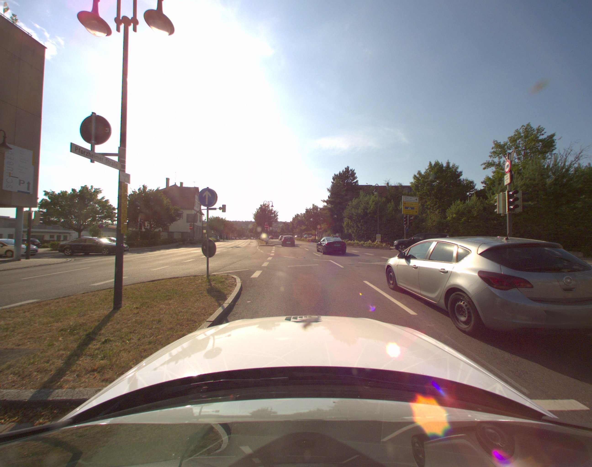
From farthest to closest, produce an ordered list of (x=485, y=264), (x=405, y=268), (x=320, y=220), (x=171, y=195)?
(x=171, y=195) > (x=320, y=220) > (x=405, y=268) > (x=485, y=264)

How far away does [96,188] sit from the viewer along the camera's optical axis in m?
29.4

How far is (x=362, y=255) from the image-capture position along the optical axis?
15285 millimetres

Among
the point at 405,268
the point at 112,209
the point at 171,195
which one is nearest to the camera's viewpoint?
the point at 405,268

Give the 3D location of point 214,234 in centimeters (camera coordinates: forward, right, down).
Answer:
(7833, -3034, 80)

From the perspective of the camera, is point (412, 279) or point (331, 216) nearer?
point (412, 279)

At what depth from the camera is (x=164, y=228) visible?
43.5 meters

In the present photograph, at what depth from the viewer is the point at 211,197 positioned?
23.6 feet

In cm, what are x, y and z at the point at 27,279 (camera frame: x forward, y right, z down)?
(809, -997, 170)

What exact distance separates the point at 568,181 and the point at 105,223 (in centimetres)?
4687

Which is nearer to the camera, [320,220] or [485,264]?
[485,264]

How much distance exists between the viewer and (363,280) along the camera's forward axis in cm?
719

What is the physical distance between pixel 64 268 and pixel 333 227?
34.4 metres

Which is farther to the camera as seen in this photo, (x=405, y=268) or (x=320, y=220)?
(x=320, y=220)

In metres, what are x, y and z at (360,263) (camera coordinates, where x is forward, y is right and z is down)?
(11.39, 3.08, 1.61)

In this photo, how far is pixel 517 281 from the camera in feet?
8.88

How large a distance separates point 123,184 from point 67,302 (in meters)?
2.84

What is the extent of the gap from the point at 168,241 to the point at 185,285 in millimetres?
34242

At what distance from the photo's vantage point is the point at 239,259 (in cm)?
1365

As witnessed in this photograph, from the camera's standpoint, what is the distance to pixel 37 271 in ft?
33.3

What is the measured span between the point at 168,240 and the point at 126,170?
126 ft

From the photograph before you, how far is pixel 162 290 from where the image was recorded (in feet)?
18.8

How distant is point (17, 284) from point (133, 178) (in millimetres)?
6861
